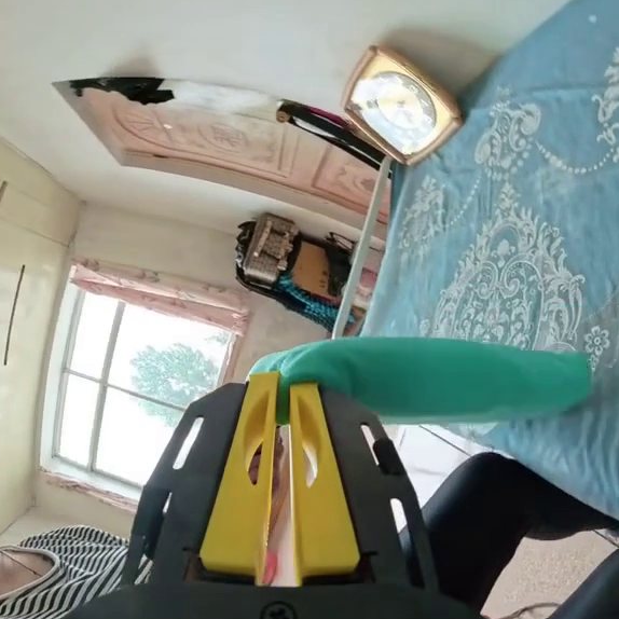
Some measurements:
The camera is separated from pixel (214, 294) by 123.3 inches.
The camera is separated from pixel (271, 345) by 127.6 inches.
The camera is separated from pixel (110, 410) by 123.6 inches.
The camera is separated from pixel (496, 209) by 23.6 inches.
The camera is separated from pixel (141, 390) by 127.4 inches.
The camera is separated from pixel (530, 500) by 12.5 inches.
